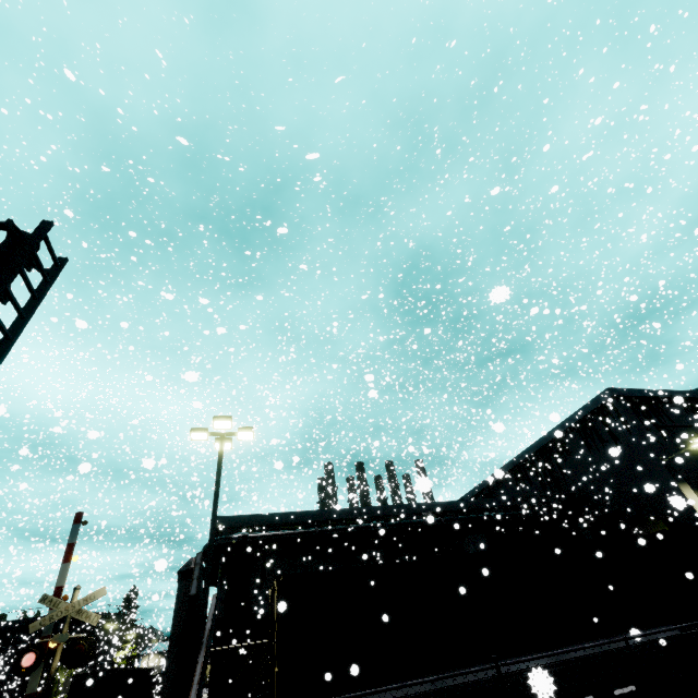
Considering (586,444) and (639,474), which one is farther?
(586,444)

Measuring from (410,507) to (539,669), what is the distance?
1128 inches

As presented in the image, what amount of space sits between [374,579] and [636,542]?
9492 millimetres

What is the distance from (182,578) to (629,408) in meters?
35.8

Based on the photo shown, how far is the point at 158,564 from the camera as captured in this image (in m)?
5.21

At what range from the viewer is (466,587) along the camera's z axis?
976cm

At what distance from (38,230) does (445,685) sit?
12.7 m

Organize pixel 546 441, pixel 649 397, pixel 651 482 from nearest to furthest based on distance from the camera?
1. pixel 651 482
2. pixel 649 397
3. pixel 546 441

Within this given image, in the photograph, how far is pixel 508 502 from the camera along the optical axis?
29.3 meters

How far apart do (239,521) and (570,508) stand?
28343 mm

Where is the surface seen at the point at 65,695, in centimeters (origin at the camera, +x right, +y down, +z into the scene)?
(-3925, 4803, 4841)

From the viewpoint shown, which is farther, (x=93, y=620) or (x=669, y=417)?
(x=669, y=417)

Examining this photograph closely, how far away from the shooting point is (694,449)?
27781mm

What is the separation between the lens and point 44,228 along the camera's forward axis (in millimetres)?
6191

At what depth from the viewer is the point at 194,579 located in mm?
1128

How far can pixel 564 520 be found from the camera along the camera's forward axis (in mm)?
30703

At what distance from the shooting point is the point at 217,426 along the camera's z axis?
44.9 ft

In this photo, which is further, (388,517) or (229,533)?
(388,517)

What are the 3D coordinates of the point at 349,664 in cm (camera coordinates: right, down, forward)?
(1, 732, 809)

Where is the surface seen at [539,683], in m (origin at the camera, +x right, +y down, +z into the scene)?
(1.09, 1.91, 2.00)

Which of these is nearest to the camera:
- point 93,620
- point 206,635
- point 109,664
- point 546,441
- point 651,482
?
point 206,635

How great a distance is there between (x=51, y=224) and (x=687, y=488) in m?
35.8

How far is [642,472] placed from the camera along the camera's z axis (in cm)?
2669
